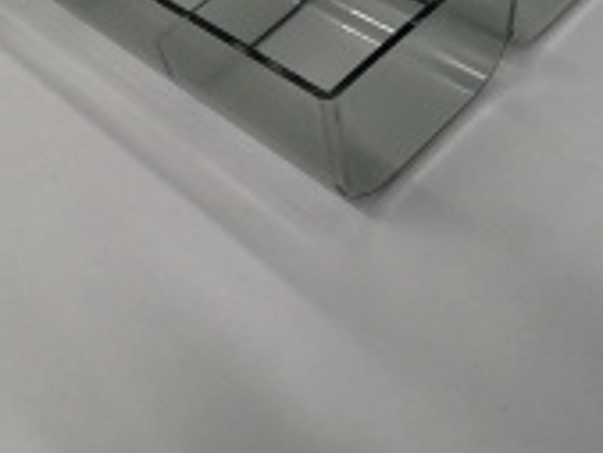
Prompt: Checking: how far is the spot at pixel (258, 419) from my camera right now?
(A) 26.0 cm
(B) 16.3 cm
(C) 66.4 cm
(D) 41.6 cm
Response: B

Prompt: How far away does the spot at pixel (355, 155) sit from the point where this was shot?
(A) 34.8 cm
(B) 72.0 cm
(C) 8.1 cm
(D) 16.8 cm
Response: D

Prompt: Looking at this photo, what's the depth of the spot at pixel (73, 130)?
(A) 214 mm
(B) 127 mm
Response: A

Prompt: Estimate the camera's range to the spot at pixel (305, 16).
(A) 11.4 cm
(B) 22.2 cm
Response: B

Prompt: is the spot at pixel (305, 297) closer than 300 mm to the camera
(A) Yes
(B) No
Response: A

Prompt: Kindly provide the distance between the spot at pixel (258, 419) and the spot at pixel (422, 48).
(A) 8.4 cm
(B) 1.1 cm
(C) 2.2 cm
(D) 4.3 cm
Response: A

